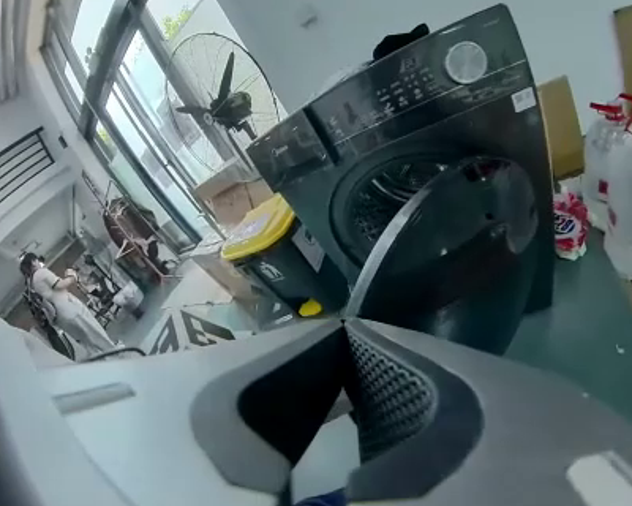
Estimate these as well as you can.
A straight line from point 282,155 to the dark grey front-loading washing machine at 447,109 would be 348 mm long.
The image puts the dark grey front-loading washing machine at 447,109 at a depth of 311 mm.
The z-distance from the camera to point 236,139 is 1153 mm.
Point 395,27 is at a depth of 711 mm.
